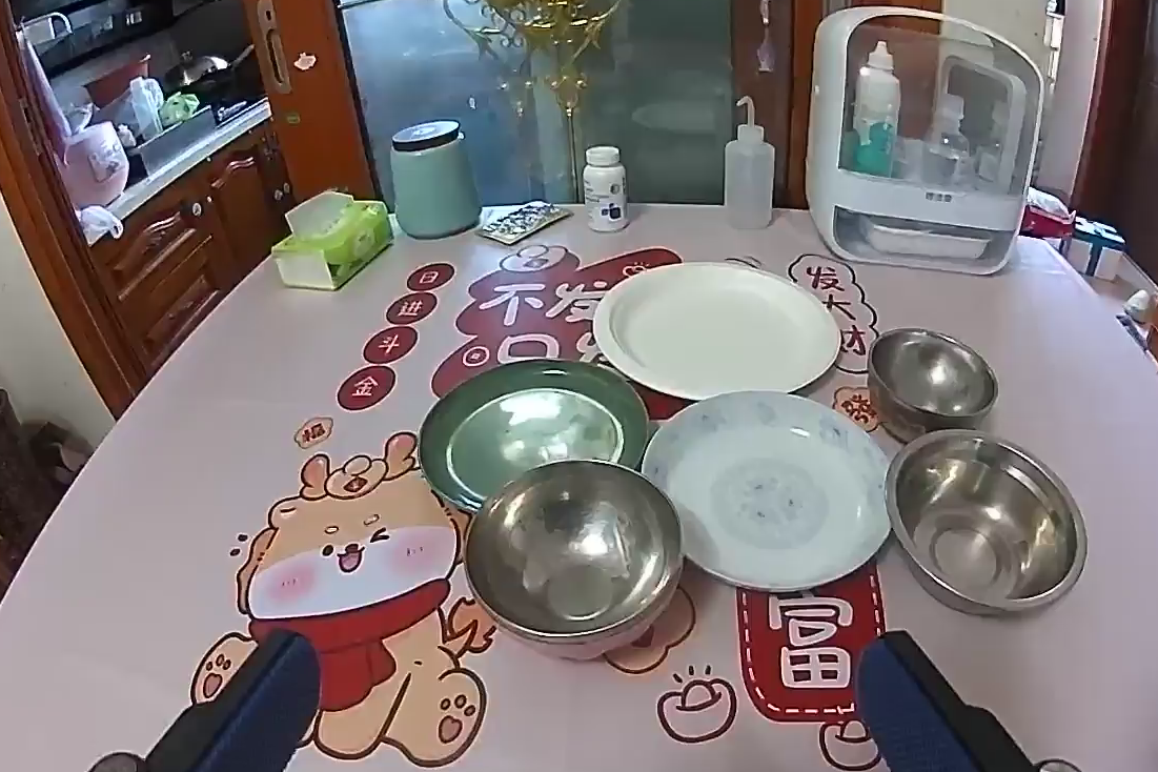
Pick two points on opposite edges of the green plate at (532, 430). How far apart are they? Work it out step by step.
True size ≈ 17.6 cm
Edge pixels: (418, 455), (638, 397)
Apparent size = √((638 − 418)² + (455 − 397)²) = 228 px
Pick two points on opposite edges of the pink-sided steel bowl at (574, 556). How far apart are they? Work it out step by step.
True size ≈ 12.5 cm
Edge pixels: (474, 515), (677, 594)
Apparent size = √((677 − 474)² + (594 − 515)²) = 218 px
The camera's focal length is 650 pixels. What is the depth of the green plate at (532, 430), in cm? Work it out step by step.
Distance from the camera = focal length × true size ÷ apparent size = 650 × 17.6 ÷ 228 = 50.2 cm
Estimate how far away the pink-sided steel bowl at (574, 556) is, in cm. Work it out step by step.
Distance from the camera = focal length × true size ÷ apparent size = 650 × 12.5 ÷ 218 = 37.3 cm
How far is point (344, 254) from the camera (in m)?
0.719
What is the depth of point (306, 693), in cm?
10.2
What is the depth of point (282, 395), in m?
0.583
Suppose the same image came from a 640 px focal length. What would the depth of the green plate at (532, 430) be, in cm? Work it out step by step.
Distance from the camera = focal length × true size ÷ apparent size = 640 × 17.6 ÷ 228 = 49.4 cm
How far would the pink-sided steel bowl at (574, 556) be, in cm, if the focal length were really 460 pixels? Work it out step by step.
Distance from the camera = focal length × true size ÷ apparent size = 460 × 12.5 ÷ 218 = 26.4 cm
